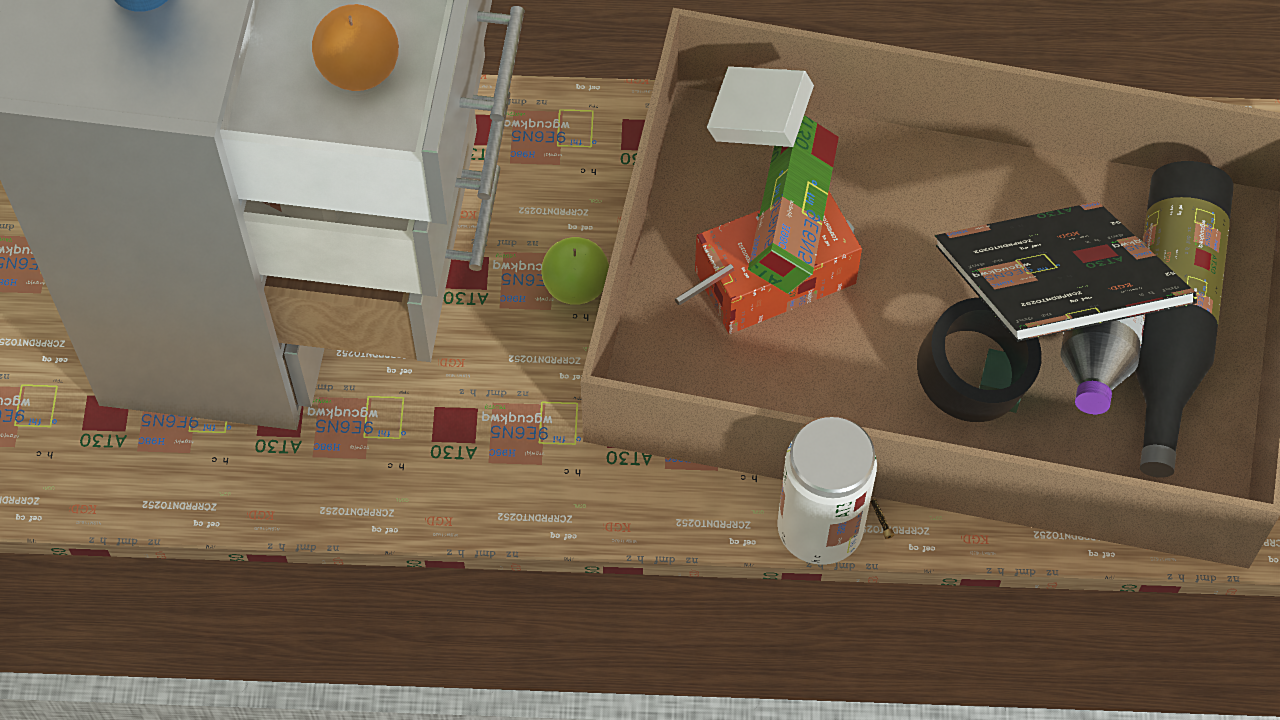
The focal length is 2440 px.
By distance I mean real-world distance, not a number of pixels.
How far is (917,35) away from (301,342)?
1647mm

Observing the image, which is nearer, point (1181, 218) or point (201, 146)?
point (201, 146)

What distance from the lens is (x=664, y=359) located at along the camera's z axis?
88.05 inches

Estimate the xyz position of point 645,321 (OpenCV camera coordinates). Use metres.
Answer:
(0.005, -0.036, 2.255)

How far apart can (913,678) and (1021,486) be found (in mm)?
1013

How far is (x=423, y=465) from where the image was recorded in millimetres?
2190

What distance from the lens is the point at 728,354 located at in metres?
2.239

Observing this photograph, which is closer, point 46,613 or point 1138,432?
point 1138,432

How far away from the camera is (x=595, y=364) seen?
6.954ft

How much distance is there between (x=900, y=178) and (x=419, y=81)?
0.580 meters

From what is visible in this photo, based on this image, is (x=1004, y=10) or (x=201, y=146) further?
(x=1004, y=10)

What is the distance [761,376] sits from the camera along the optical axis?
222.9 cm

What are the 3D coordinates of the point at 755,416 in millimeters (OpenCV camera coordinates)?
(99, 48, 2084)

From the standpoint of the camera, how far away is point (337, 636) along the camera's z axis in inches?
121.65

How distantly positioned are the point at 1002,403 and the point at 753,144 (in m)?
0.390

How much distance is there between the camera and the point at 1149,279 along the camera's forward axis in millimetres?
2052

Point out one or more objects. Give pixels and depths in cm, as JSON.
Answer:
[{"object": "box", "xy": [794, 208], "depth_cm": 218.1}]

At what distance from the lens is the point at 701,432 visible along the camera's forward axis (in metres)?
2.133
